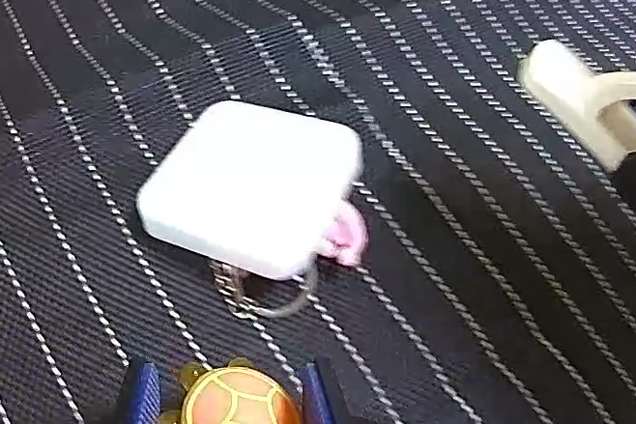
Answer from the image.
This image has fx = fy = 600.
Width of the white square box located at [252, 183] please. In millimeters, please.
55 mm, roughly.
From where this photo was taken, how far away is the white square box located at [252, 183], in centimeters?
The camera is 18 cm from the white square box located at [252, 183].
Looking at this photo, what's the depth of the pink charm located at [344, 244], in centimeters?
Roughly 18 cm from the viewpoint.
